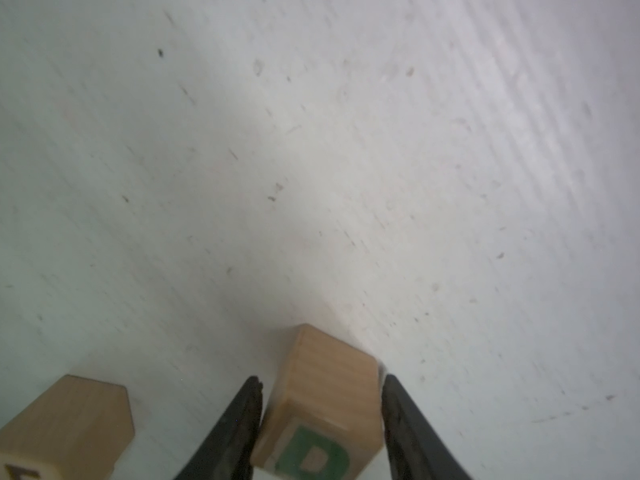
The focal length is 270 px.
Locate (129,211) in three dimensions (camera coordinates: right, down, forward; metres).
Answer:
(-0.062, -0.009, 0.089)

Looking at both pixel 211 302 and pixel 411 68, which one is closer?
pixel 411 68

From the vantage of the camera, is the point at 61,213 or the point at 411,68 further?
the point at 61,213

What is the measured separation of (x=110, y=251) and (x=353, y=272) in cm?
8.5

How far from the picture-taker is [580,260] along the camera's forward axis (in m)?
0.076

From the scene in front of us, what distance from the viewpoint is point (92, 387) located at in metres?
0.115

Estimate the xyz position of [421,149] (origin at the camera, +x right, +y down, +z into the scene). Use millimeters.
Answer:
(27, -23, 71)

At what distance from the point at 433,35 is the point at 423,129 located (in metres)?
0.019

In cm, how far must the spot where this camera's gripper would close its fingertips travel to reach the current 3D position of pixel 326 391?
2.1

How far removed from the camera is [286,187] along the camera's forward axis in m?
0.080

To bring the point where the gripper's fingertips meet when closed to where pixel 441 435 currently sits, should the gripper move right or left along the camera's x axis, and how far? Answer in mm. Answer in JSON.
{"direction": "right", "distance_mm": 46}

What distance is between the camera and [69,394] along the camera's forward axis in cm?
11.1

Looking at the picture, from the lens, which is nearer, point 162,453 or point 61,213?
point 61,213

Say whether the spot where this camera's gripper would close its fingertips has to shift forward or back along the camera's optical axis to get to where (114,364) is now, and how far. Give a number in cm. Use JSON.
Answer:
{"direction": "forward", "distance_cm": 1.9}

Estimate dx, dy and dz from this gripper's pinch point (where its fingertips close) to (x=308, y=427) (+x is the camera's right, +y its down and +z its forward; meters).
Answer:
(-0.004, -0.003, -0.025)

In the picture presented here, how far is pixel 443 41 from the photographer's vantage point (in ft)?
0.205

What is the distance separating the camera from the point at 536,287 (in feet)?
0.264

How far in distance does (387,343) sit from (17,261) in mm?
139

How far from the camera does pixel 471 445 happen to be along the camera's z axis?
106 millimetres

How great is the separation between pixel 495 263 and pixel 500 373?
4.0cm

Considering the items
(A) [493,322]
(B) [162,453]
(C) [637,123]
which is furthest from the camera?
(B) [162,453]

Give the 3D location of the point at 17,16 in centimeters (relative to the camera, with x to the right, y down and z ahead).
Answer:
(-8.1, -5.6, 7.2)

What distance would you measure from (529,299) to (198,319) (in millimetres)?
112

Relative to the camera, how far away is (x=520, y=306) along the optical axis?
0.083 metres

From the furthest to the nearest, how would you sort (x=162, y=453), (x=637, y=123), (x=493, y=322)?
(x=162, y=453)
(x=493, y=322)
(x=637, y=123)

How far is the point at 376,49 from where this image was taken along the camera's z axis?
2.55 inches

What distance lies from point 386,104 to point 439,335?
7.0cm
